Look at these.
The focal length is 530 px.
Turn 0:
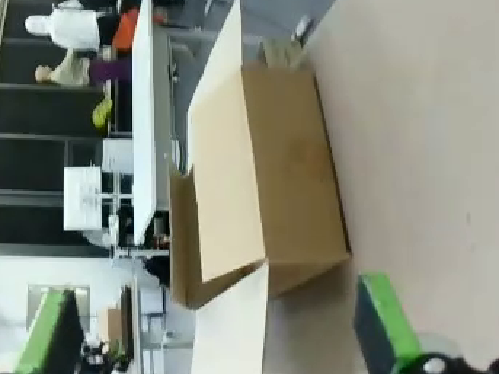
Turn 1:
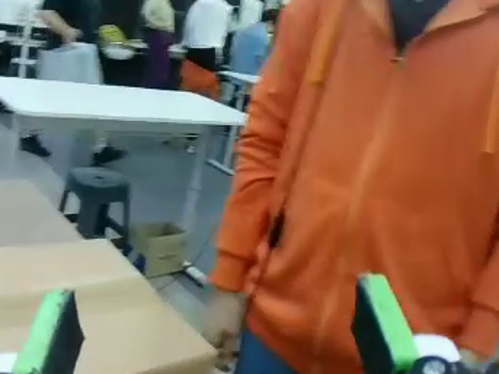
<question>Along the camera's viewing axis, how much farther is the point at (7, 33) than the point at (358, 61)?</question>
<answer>3.521 meters</answer>
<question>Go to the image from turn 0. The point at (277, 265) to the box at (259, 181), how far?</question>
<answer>0.092 meters</answer>
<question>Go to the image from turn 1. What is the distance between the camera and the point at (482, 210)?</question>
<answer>0.532 meters</answer>
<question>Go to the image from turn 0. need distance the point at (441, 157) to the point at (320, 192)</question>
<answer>0.181 meters</answer>
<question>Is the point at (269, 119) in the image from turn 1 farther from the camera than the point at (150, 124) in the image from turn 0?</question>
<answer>no</answer>
